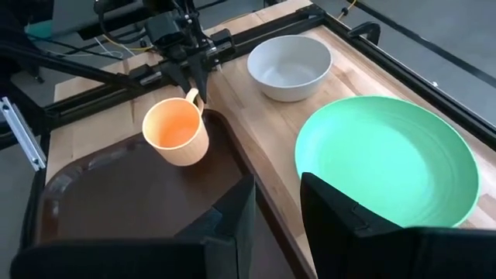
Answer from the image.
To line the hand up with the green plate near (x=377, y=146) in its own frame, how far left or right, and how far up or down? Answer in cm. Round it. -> 20 cm right, 10 cm down
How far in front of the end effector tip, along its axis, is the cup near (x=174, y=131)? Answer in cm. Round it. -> approx. 31 cm
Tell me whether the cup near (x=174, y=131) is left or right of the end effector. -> left
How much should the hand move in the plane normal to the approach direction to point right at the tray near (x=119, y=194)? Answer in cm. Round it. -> 24 cm left, 19 cm down
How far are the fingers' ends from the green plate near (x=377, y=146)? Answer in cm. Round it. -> approx. 37 cm
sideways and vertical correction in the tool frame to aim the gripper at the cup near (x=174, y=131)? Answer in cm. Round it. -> 14 cm left, 8 cm down
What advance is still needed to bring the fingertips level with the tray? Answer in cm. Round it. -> approx. 28 cm
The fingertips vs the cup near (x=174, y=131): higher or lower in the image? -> lower
